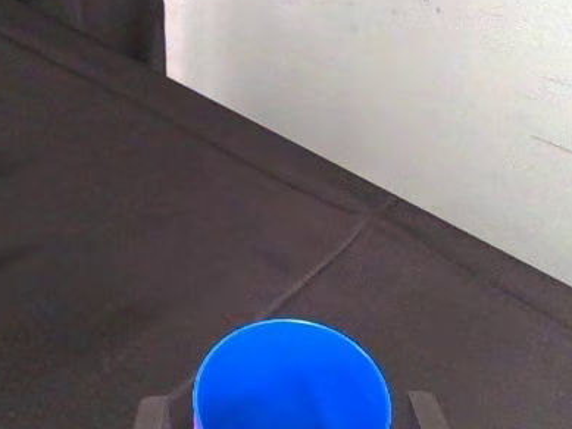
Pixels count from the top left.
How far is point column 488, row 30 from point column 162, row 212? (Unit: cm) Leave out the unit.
40.8
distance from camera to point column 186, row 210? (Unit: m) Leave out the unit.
0.415
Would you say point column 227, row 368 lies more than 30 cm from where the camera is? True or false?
False.
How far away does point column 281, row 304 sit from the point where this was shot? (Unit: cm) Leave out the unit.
35.5
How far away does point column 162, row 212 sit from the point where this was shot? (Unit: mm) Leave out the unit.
411
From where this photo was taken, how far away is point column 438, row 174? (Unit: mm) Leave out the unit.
733
